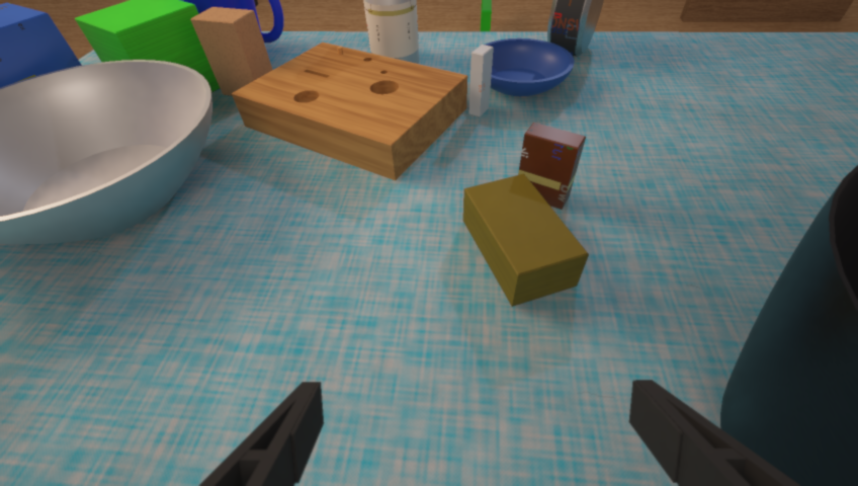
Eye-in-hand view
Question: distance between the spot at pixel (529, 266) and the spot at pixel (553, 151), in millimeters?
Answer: 85 mm

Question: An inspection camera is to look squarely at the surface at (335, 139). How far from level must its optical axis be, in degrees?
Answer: 0°

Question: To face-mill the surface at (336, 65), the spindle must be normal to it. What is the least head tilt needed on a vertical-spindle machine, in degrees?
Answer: 0°

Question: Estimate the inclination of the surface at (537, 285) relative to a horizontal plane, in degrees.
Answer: 90°

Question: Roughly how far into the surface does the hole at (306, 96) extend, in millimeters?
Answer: 7 mm

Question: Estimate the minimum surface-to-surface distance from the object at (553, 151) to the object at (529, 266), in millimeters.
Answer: 10 mm

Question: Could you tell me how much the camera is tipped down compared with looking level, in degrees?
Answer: 47°

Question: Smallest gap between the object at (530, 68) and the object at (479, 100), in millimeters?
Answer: 7 mm

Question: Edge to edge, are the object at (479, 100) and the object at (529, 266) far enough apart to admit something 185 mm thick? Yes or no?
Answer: No

